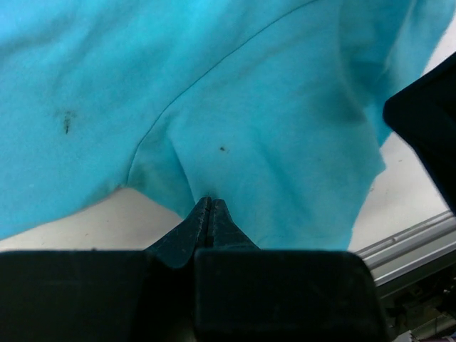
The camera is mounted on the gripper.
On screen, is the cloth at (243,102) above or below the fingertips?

In the image, the cloth at (243,102) is above the fingertips.

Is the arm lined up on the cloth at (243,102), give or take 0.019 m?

No.

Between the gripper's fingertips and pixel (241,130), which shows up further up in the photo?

Pixel (241,130) is further up in the photo.

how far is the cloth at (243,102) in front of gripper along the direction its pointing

About 0.038 m, forward only.

